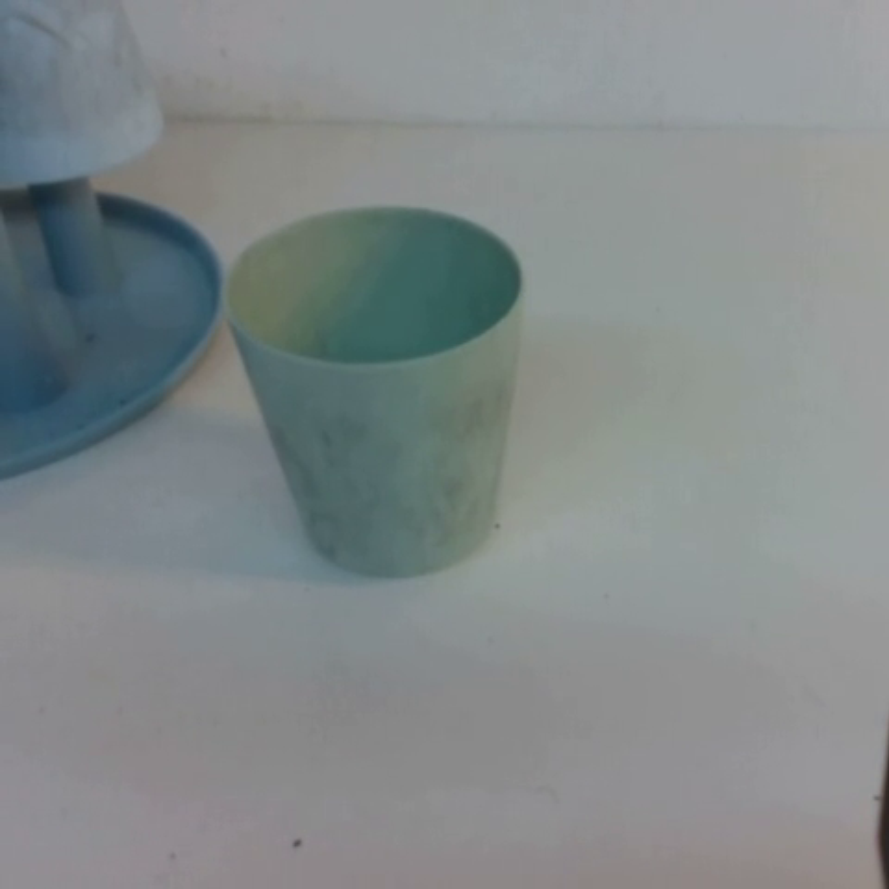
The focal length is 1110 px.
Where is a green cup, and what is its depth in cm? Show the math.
Pixel: (376, 315)
Endpoints: (374, 208), (374, 575)
Size in pixels = 575 − 208 = 367 px
Actual size ≈ 10.6 cm
Distance = focal length × actual size ÷ size in pixels = 1110 × 10.6 ÷ 367 = 32.1 cm
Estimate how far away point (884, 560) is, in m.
0.34
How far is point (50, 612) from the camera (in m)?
0.32
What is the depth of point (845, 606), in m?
0.32
